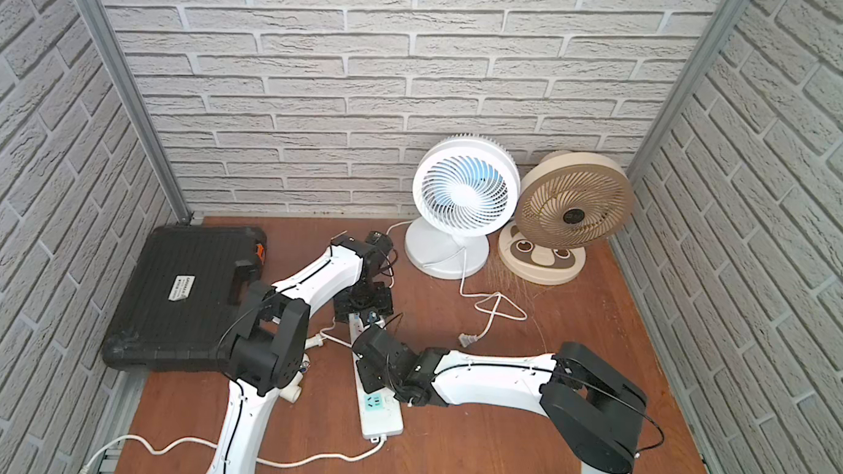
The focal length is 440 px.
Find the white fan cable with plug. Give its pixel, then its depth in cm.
(493, 305), 92.8 cm
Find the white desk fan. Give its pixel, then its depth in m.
(465, 188), 0.905 m
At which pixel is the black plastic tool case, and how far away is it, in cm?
(187, 289), 98.1 cm
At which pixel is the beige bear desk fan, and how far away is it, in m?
(568, 202), 0.919 m
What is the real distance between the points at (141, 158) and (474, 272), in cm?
84.9
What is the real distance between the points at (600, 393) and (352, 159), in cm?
79.8
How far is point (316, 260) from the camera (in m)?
0.71
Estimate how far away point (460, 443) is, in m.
0.85
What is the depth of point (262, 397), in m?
0.60
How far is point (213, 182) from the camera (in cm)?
118.3
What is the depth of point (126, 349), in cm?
89.1
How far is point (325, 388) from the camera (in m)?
0.93
